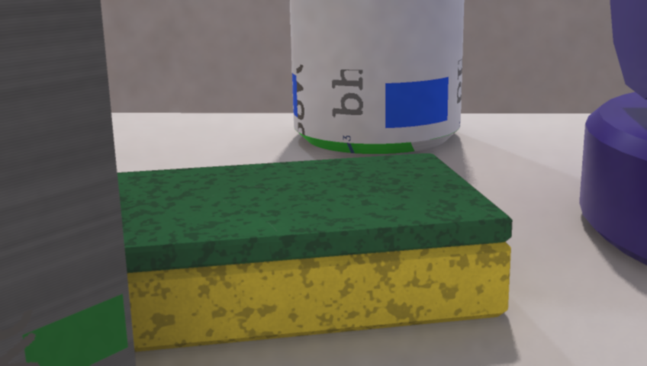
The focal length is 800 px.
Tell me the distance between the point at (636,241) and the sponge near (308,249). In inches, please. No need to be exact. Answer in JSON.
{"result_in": 4}
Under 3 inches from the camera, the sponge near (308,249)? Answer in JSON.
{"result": false}
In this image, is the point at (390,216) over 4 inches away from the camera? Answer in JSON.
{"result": true}
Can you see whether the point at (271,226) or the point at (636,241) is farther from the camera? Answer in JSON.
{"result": "point at (636,241)"}
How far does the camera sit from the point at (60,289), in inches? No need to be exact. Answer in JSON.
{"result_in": 6}
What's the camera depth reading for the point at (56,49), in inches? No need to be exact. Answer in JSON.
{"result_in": 5}
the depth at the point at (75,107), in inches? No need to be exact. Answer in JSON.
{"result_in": 5}
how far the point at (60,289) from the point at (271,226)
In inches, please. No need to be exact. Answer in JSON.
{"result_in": 2}
